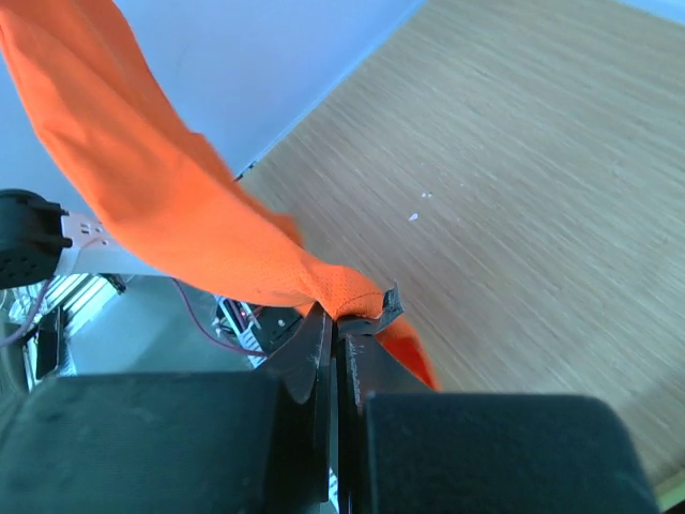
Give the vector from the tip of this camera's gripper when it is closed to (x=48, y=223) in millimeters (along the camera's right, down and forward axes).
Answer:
(-326, -55, 312)

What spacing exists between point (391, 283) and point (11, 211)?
47.9 centimetres

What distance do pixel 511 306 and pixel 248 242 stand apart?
477 millimetres

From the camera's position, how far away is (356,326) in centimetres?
11.6

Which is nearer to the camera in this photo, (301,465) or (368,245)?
(301,465)

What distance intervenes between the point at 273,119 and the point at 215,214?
2.539ft

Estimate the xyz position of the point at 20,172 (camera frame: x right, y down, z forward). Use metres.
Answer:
(-0.524, -0.135, 0.672)

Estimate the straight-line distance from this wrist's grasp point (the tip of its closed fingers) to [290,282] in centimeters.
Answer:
2.2

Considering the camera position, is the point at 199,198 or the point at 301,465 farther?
the point at 199,198

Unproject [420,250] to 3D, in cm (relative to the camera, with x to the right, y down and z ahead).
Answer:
(11.7, -1.0, 64.5)

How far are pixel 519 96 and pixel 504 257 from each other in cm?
28.0

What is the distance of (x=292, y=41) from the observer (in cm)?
80.4

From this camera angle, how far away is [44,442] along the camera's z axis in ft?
0.101

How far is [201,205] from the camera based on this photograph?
0.179 m

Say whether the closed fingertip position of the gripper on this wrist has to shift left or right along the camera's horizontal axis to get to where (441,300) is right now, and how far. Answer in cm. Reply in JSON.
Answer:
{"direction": "right", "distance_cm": 14.3}

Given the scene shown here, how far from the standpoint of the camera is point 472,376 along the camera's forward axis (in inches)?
21.53

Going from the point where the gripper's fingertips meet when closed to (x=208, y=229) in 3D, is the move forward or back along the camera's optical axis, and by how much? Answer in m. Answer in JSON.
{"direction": "forward", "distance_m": 0.028}

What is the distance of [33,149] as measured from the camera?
659 mm

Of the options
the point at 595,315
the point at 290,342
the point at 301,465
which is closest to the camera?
the point at 301,465

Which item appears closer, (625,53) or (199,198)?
(199,198)

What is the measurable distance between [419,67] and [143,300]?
2.319 ft

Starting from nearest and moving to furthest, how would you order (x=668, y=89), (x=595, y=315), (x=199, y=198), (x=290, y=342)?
1. (x=290, y=342)
2. (x=199, y=198)
3. (x=595, y=315)
4. (x=668, y=89)

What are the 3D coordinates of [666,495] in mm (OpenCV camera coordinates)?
(324, 240, 418)

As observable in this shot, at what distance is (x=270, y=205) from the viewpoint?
0.805m

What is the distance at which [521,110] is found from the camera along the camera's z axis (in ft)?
2.177

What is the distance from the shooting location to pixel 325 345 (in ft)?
0.327
